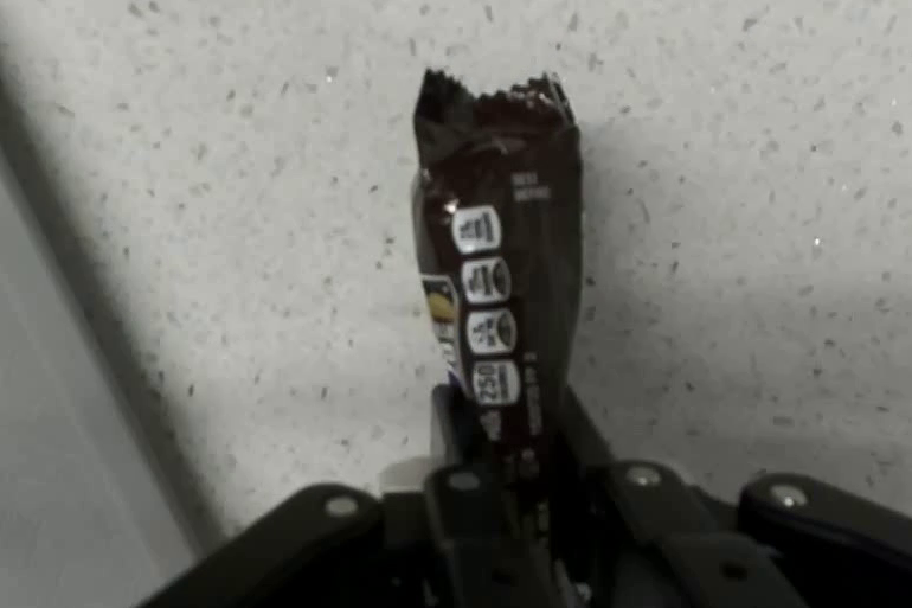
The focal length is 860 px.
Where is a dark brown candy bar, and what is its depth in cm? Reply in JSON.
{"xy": [500, 155], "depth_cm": 13.4}
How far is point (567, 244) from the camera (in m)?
0.143
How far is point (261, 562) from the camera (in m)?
0.108
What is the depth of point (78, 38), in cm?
17.8
